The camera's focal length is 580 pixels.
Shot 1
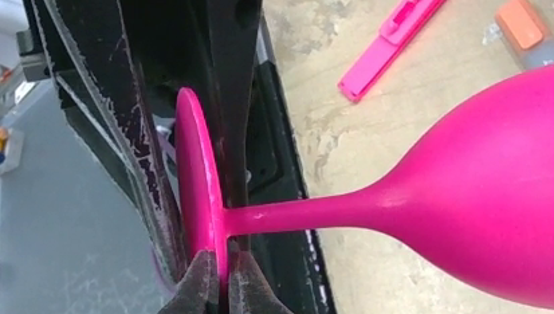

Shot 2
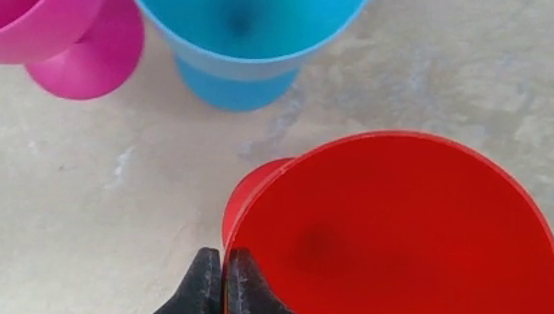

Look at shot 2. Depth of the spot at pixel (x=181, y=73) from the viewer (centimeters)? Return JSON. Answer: {"value_cm": 33.7}
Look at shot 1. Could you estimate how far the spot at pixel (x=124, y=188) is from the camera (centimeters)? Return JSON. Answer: {"value_cm": 19.9}
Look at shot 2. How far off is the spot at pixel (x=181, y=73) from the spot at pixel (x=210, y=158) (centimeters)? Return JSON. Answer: {"value_cm": 5.2}
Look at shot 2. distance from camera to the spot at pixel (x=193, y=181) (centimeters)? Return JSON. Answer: {"value_cm": 34.1}
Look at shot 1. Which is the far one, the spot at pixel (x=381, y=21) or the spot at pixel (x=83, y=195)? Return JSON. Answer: {"value": "spot at pixel (x=83, y=195)"}
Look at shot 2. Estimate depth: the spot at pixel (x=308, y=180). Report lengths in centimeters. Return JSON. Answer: {"value_cm": 15.6}
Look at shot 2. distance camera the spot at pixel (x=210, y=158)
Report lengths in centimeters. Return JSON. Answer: {"value_cm": 34.2}
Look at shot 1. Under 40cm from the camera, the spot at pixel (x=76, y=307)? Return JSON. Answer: {"value": false}
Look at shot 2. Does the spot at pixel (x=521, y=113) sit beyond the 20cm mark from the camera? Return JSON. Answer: {"value": true}
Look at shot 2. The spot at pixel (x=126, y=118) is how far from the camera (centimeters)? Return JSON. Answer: {"value_cm": 33.9}
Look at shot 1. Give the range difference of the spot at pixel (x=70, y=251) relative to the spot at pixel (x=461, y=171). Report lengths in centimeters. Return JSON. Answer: {"value_cm": 53.4}
